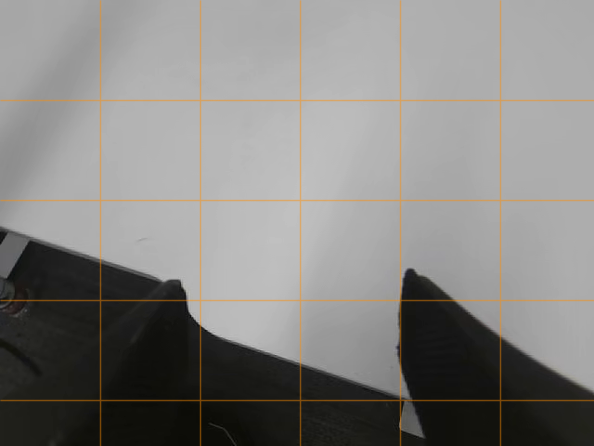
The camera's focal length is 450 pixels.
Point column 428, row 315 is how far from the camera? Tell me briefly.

0.099 metres.

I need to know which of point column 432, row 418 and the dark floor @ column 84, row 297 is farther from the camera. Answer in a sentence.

The dark floor @ column 84, row 297 is farther.

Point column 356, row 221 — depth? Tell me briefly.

0.343 metres, roughly.

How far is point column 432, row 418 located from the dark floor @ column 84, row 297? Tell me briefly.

Looks like 1.177 metres.

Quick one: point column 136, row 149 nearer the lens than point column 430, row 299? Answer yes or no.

No.

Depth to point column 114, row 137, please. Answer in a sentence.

I'd estimate 0.382 metres.

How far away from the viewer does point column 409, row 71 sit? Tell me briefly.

Roughly 0.403 metres from the viewpoint.

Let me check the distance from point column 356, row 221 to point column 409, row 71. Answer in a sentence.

It comes to 0.153 metres.

